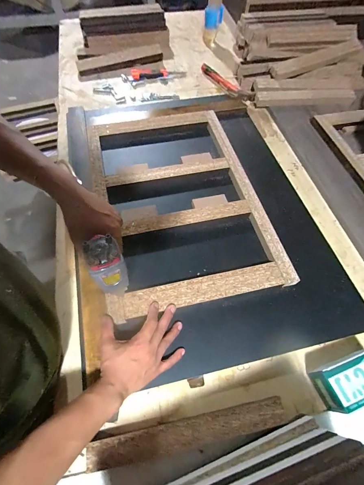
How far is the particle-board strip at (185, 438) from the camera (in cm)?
35.7
